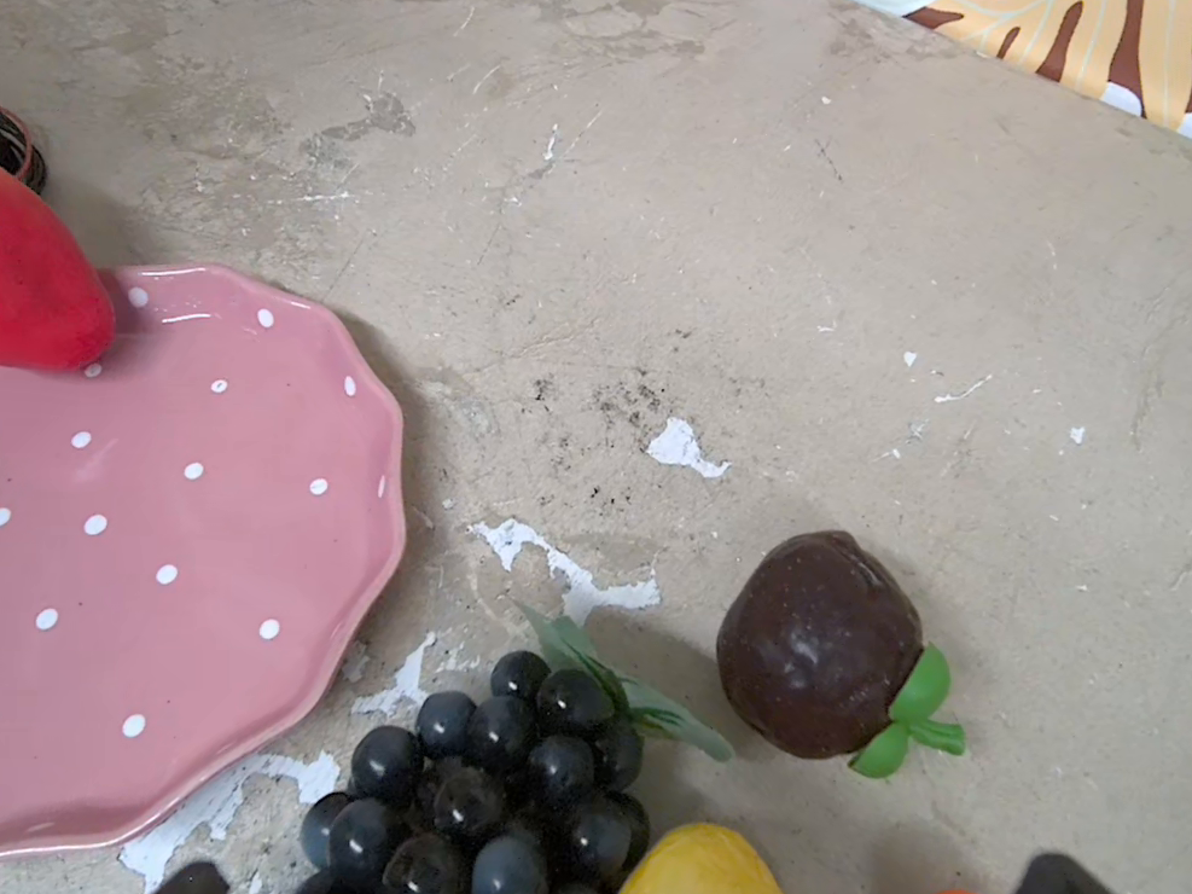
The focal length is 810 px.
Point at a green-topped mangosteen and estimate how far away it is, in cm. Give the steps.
Position in the image: (833, 677)
Endpoints: (745, 719), (919, 622)
Apparent size = √((919 - 745)² + (719 - 622)²) = 199 px
True size ≈ 5.4 cm
Depth = focal length · true size / apparent size = 810 · 5.4 / 199 = 22.0 cm
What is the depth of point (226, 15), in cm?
43.2
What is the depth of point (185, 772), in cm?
22.8
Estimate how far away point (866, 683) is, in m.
0.218
